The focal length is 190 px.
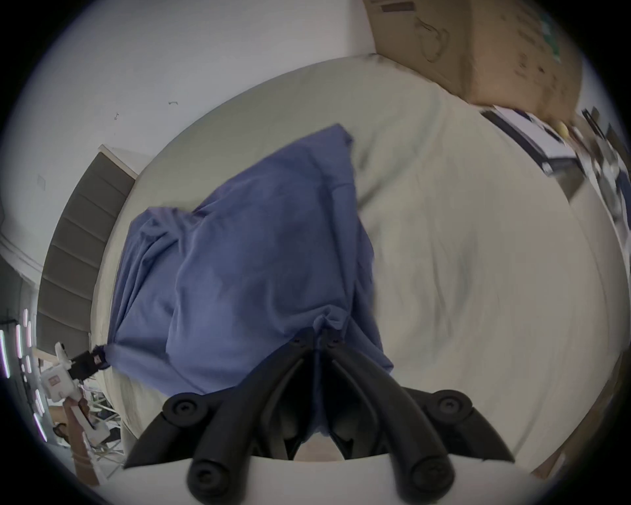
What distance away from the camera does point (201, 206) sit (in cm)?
24.4

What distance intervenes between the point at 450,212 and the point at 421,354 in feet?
0.40

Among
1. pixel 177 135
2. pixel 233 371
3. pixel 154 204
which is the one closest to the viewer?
pixel 233 371

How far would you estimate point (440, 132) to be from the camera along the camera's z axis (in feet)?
0.57

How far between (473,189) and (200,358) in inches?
12.95

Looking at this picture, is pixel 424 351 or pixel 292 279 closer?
pixel 424 351

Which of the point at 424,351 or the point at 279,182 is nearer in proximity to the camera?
the point at 424,351

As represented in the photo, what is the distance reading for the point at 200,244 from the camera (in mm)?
200

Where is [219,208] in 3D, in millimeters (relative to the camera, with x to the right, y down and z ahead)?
(-126, -58, 220)

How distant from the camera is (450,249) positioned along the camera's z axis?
127 millimetres

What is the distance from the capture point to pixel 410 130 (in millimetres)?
189

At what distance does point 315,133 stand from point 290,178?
9.1 cm

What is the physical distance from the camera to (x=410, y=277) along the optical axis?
0.13m

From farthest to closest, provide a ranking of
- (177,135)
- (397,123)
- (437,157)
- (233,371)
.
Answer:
(177,135)
(397,123)
(437,157)
(233,371)

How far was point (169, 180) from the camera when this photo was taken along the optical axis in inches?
14.87

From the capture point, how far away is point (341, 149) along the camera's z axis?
0.655 ft

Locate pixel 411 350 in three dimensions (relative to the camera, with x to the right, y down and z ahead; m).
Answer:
(0.068, 0.069, 0.110)

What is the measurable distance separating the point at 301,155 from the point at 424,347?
0.768 ft

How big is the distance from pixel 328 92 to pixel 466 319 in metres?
0.44

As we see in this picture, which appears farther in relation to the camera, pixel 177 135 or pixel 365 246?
pixel 177 135

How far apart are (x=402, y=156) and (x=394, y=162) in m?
0.01

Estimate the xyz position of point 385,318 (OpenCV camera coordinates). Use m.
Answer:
(0.051, 0.047, 0.125)

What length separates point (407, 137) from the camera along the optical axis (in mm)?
185
